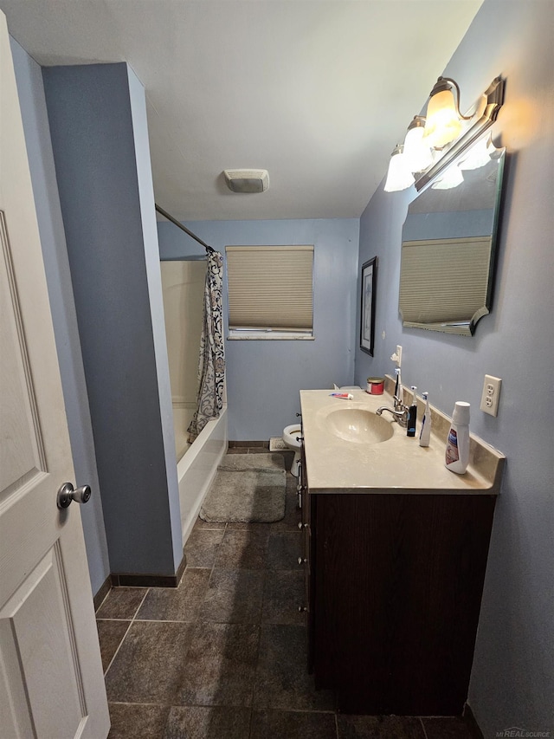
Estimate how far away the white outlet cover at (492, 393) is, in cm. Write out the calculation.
Endpoints: (493, 376), (488, 414)
Physical span ≈ 11.7 cm
Apparent span = √((493 − 488)² + (414 − 376)²) = 38 px
Focal length ≈ 290 px
Distance from the camera = focal length × physical span / apparent span = 290 × 11.7 / 38 = 89.3 cm
